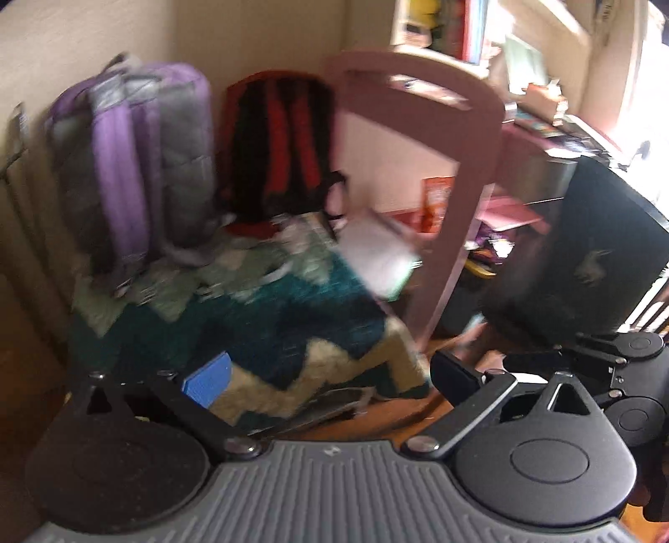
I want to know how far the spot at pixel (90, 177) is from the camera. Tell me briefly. 38.8 cm, roughly.
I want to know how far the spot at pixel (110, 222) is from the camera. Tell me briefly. 39.4 cm, roughly.
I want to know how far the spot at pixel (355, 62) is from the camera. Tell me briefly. 56.5 cm, roughly.
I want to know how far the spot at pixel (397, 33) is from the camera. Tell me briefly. 48.0 cm, roughly.
